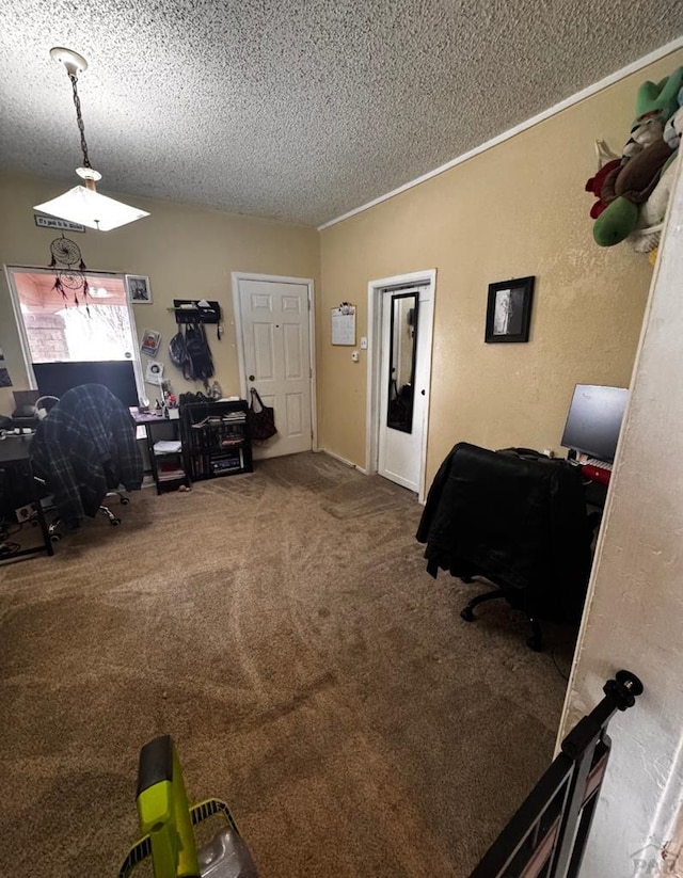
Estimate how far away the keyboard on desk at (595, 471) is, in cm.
185.9
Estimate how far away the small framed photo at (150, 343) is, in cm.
358.7
